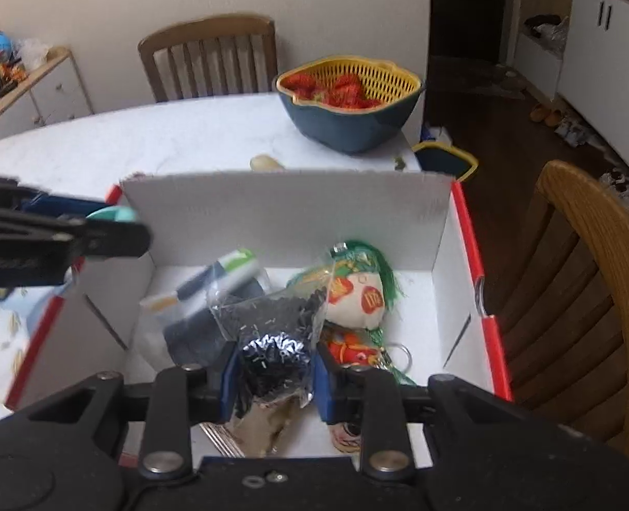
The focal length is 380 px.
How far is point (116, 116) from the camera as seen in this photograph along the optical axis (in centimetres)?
63.1

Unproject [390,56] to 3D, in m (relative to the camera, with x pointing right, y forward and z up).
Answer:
(0.282, 1.216, 0.699)

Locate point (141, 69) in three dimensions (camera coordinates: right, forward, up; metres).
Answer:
(-0.621, 1.189, 0.692)

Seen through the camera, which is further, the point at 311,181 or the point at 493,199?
the point at 493,199

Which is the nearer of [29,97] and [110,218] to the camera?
[110,218]

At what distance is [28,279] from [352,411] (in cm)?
11.4

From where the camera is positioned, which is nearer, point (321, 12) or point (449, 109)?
point (321, 12)

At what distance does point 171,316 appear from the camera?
25.7cm

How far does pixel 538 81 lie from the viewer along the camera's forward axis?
220.3 centimetres

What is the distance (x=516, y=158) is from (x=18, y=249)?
2.113 meters

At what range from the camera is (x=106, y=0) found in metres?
0.967

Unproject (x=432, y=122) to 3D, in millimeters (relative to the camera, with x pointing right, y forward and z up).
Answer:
(675, 2003, 739)

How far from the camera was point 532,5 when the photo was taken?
2.086m

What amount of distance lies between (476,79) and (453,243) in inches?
103.63

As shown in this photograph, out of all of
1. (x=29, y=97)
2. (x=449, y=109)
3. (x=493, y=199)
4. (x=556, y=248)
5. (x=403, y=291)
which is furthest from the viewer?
(x=449, y=109)

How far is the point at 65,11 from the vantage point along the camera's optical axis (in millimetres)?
957

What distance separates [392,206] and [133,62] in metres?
1.300

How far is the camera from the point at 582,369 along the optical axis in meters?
0.408

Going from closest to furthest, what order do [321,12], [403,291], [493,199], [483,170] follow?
[403,291] → [321,12] → [493,199] → [483,170]

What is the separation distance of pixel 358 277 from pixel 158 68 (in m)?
1.195

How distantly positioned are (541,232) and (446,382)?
54.9cm

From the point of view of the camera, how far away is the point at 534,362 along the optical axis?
1.746ft

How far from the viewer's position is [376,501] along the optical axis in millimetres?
48
